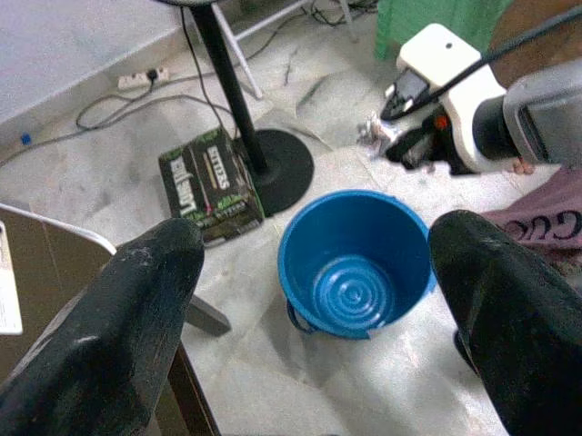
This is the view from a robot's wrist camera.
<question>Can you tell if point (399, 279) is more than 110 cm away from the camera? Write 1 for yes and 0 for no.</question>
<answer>0</answer>
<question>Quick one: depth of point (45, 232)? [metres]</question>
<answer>0.311</answer>
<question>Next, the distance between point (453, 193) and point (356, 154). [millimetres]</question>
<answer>269</answer>
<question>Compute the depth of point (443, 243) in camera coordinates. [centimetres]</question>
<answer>9.5</answer>
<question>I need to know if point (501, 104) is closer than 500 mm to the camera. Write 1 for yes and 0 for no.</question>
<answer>1</answer>
